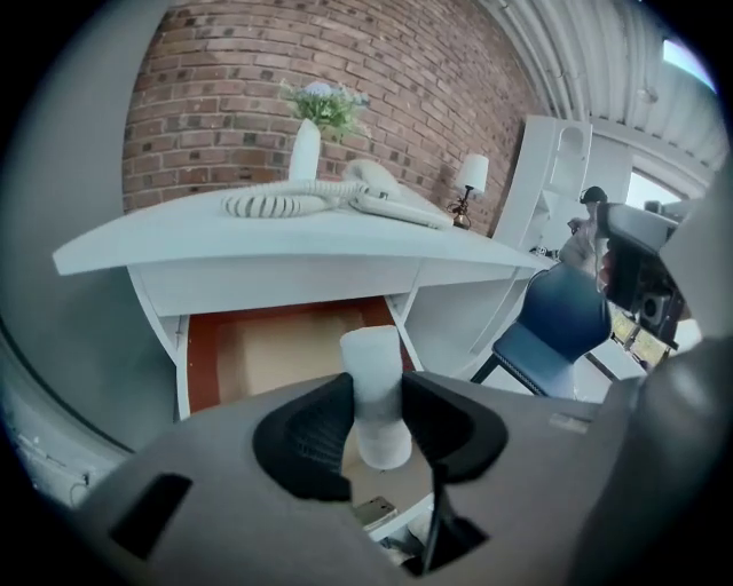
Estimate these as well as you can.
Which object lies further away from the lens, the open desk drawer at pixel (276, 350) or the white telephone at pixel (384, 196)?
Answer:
The open desk drawer
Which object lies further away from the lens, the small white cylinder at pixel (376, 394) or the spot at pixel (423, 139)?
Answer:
The spot at pixel (423, 139)
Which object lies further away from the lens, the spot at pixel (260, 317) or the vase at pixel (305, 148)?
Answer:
The vase at pixel (305, 148)
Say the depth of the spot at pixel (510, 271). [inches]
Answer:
18.6 inches
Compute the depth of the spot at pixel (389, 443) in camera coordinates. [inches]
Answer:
4.1 inches
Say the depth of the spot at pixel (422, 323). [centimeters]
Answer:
91.2 centimeters
